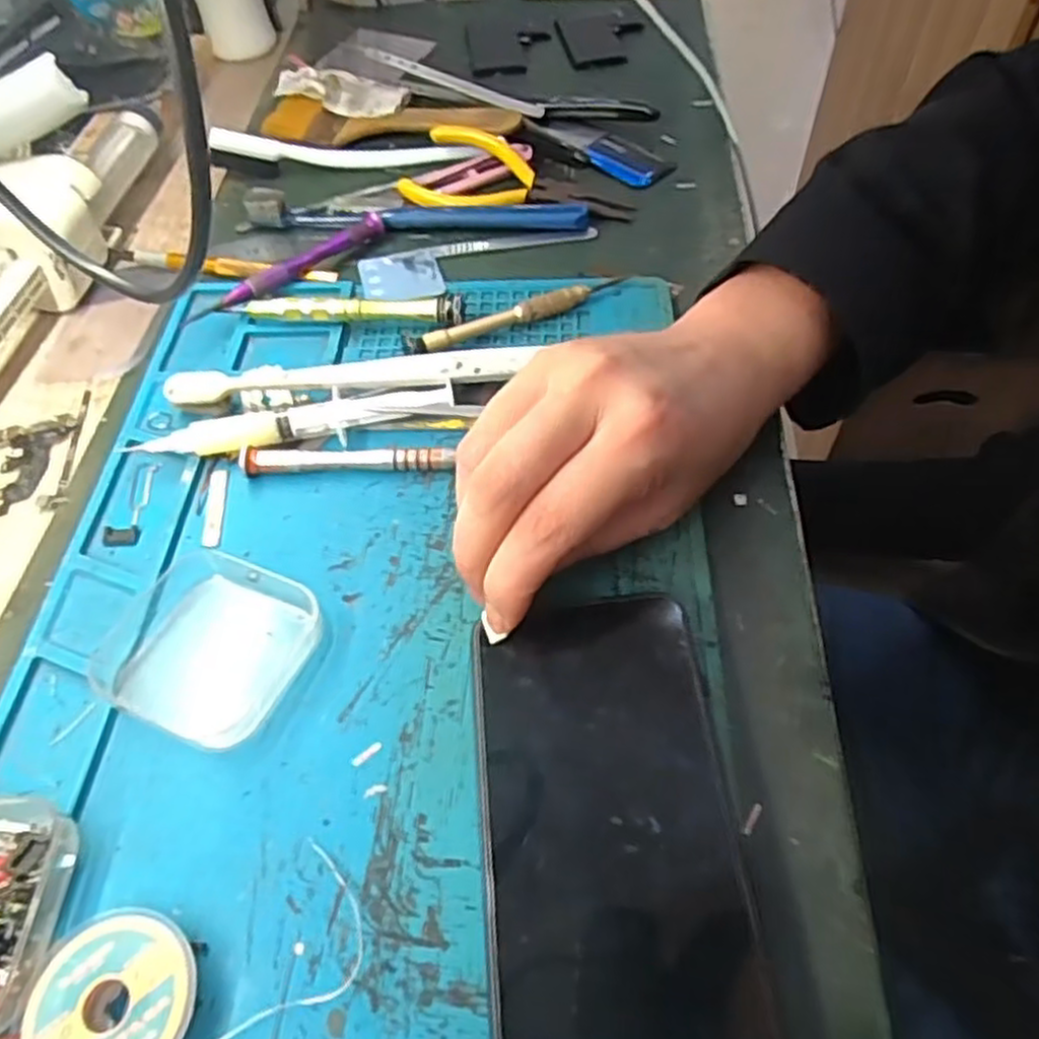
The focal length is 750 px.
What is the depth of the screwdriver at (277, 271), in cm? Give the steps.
Opposite edges: (187, 322), (382, 221)
Physical span across the view ≈ 11.2 cm
Span in the image = √((382 - 187)² + (322 - 221)²) = 220 px
Distance from the camera = focal length · physical span / span in the image = 750 · 11.2 / 220 = 38.2 cm
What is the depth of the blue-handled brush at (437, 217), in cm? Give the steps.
Opposite edges: (245, 209), (590, 224)
Physical span across the view ≈ 18.9 cm
Span in the image = √((590 - 245)² + (224 - 209)²) = 345 px
Distance from the camera = focal length · physical span / span in the image = 750 · 18.9 / 345 = 41.1 cm
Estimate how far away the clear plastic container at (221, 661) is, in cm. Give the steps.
Opposite edges: (262, 568), (156, 728)
Physical span across the view ≈ 6.8 cm
Span in the image = √((262 - 156)² + (728 - 568)²) = 192 px
Distance from the camera = focal length · physical span / span in the image = 750 · 6.8 / 192 = 26.6 cm
